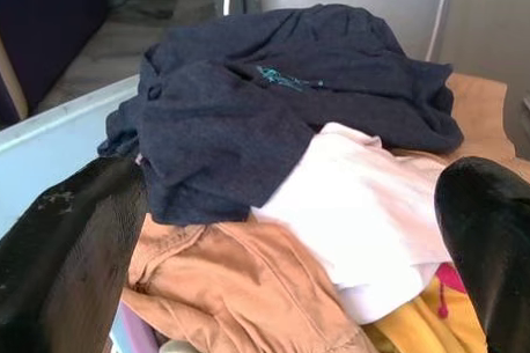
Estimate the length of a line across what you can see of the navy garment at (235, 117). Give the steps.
True size ≈ 26.5 cm
Edges: (98, 148), (450, 69)
Apparent size = √((450 - 98)² + (148 - 69)²) = 361 px
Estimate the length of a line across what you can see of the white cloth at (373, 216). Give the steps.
True size ≈ 9.2 cm
Edges: (308, 147), (431, 277)
Apparent size = √((431 - 308)² + (277 - 147)²) = 179 px
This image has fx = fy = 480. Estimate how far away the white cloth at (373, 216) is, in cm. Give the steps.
Depth = focal length · true size / apparent size = 480 · 9.2 / 179 = 24.7 cm
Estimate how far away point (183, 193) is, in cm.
25.9
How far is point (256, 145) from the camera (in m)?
0.264
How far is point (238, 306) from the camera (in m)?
0.242
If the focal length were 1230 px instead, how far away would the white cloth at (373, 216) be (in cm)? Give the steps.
Depth = focal length · true size / apparent size = 1230 · 9.2 / 179 = 63.2 cm
